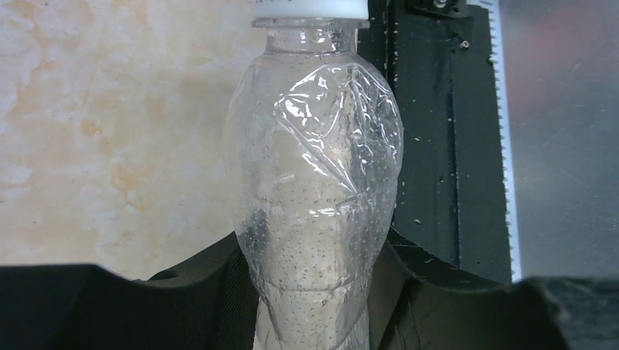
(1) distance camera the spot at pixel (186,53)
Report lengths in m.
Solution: 0.27 metres
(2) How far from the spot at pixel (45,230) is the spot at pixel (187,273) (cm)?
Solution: 21 centimetres
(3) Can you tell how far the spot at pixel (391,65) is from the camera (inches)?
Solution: 12 inches
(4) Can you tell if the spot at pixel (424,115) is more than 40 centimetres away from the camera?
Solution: no
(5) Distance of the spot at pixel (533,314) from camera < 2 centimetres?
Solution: no
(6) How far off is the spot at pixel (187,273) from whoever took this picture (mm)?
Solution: 74 millimetres
